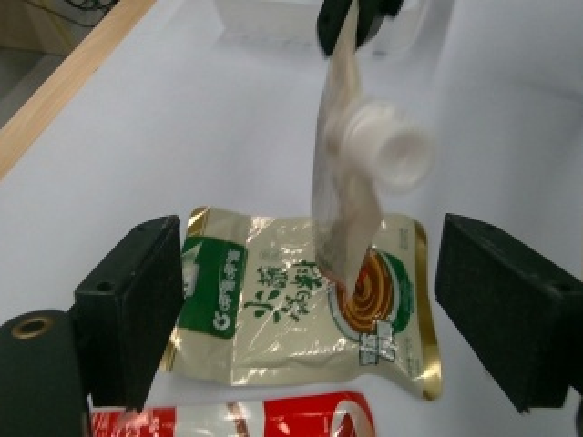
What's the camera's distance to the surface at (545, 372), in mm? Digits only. 69
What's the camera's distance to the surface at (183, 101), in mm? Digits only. 401
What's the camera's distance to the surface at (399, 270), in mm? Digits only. 271
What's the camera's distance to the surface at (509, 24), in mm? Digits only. 406
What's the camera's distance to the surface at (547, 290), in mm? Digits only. 69
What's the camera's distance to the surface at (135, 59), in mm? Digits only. 449
